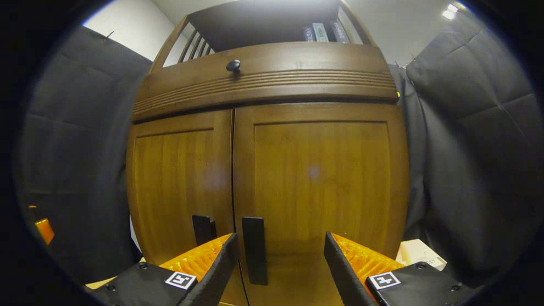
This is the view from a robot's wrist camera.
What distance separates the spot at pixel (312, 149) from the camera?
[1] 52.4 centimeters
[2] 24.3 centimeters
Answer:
[2]
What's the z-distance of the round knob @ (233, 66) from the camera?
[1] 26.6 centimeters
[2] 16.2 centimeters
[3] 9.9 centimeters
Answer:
[1]
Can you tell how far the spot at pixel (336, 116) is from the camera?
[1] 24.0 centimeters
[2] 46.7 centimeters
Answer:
[1]
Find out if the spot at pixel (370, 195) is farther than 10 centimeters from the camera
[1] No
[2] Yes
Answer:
[2]
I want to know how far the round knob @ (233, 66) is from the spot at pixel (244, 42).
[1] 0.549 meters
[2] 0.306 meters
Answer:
[1]
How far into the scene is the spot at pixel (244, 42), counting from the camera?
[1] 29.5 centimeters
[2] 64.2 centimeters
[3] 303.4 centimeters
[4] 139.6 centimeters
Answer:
[2]
